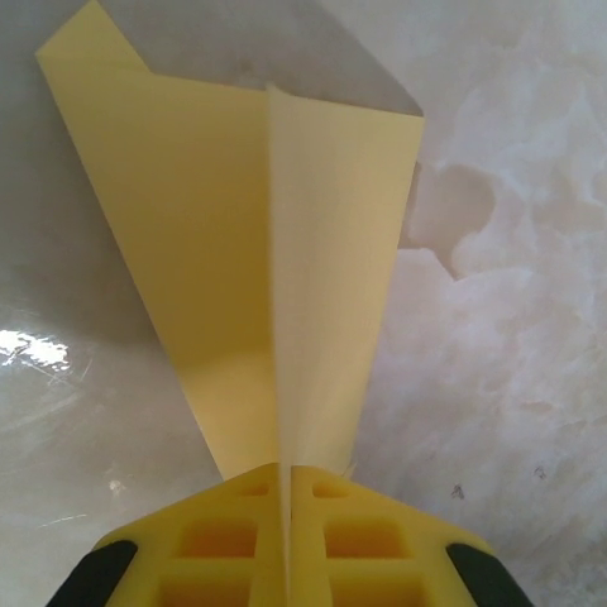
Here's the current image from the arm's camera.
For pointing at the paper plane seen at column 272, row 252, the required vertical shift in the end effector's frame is up.
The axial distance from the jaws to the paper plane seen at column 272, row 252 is 0.036 meters.
